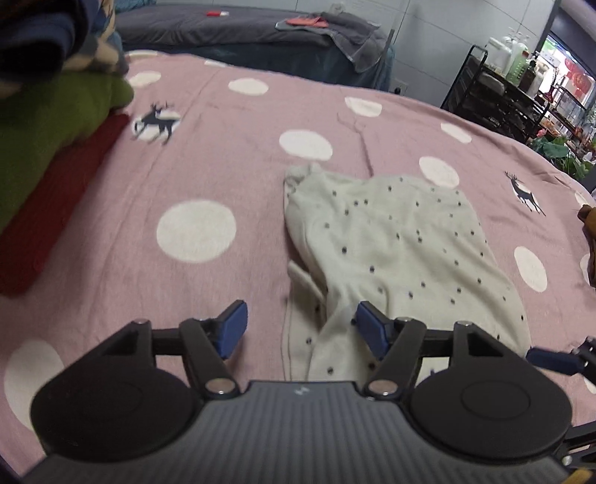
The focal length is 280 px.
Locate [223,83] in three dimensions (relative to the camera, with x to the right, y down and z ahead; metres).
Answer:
(-0.134, -0.266, 0.409)

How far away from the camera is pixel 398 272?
20.0 centimetres

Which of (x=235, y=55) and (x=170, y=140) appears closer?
(x=170, y=140)

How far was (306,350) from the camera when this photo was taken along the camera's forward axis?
0.577 feet

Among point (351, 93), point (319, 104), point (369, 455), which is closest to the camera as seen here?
point (369, 455)

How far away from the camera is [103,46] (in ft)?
0.525

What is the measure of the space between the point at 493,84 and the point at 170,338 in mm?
1218

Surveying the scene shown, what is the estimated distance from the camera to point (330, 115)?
398 millimetres

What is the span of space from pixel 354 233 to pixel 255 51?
0.891m

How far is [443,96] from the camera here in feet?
4.131

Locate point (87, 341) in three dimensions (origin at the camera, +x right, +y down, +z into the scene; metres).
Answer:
(-0.149, 0.073, 0.138)

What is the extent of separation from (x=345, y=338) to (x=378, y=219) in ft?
0.388

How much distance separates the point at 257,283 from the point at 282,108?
0.293 metres

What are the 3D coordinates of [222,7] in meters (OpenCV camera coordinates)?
(-0.435, -1.280, 1.082)

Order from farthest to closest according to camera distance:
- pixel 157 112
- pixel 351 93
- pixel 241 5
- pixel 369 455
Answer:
pixel 241 5, pixel 351 93, pixel 157 112, pixel 369 455

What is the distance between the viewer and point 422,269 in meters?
0.207

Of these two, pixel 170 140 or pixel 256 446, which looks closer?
pixel 256 446

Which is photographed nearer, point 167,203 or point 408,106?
point 167,203

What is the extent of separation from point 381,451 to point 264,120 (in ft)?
1.238

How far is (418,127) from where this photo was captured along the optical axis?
0.438 meters

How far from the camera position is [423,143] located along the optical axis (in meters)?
0.405

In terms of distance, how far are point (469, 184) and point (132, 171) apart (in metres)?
0.448

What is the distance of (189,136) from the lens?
11.79 inches
